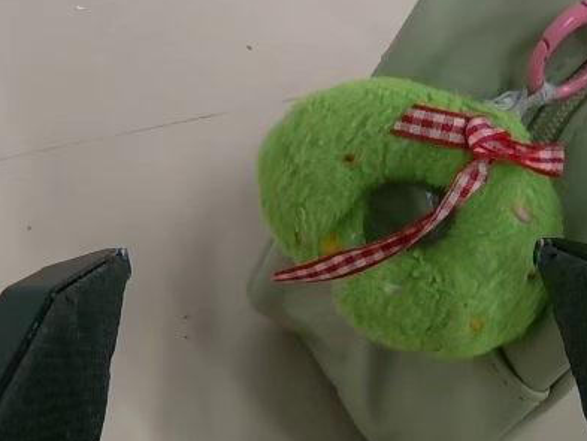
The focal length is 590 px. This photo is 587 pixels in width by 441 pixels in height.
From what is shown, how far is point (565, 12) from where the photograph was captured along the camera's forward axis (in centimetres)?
13.0

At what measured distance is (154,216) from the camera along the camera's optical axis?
0.804 feet

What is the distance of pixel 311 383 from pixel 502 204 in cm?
11.1

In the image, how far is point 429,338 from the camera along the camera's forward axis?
0.135 m

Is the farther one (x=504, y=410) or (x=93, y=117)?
(x=93, y=117)

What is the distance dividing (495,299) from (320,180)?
1.84 inches

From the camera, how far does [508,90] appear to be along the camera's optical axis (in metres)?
0.139

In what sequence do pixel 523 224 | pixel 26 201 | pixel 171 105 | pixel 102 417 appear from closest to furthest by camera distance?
pixel 102 417 < pixel 523 224 < pixel 26 201 < pixel 171 105

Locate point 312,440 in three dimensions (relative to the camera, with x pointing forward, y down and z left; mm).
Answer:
(197, 74, -7)

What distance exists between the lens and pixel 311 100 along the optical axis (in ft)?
0.447

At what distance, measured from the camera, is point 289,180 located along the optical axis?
0.451 feet

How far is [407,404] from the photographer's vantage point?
0.172 meters

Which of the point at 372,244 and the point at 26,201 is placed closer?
the point at 372,244

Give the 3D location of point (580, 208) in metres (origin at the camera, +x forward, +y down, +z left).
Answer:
(0.134, -0.003, -0.065)

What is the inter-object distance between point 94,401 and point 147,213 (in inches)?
6.66

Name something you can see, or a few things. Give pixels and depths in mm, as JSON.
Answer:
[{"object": "pink clasp", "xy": [572, 39], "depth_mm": 133}, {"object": "green plush keychain", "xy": [402, 224], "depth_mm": 140}]

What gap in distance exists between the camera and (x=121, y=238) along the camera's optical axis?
231mm

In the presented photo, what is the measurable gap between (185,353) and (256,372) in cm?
2.6
